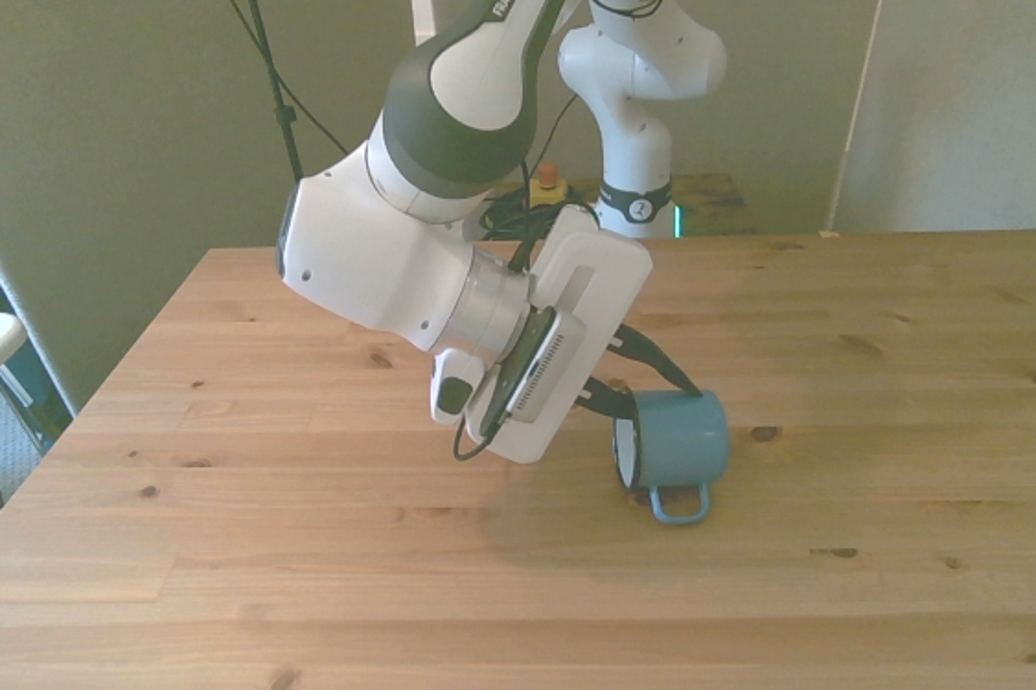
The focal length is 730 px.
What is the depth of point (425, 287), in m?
0.500
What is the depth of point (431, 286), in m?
0.501
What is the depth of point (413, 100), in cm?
44.8
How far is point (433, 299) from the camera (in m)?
0.501
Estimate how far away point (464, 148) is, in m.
0.451
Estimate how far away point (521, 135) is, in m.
0.470
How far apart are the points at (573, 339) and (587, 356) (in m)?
0.019
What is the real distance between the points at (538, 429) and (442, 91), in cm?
27.1
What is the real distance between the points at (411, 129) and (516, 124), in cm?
6.6
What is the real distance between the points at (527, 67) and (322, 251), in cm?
18.3
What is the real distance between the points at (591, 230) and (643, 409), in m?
0.162
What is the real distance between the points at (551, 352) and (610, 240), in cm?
9.6
